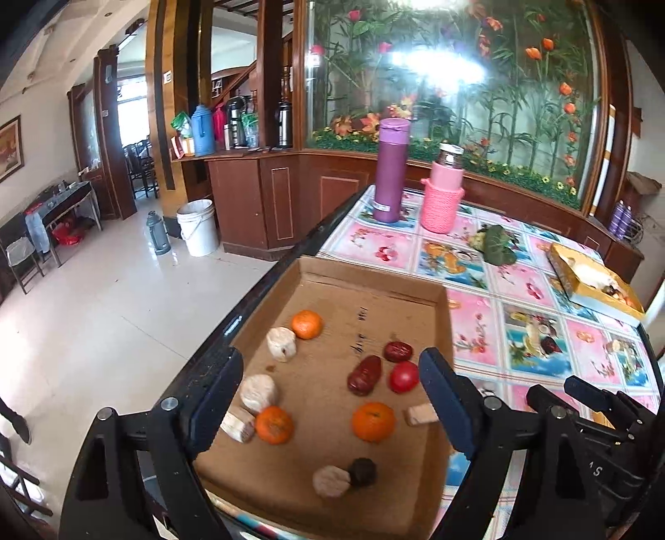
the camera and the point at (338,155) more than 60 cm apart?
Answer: yep
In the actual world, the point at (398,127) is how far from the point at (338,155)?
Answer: 98 cm
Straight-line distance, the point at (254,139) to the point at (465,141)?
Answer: 127 cm
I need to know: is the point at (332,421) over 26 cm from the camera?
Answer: nope
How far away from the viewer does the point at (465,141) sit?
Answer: 110 cm
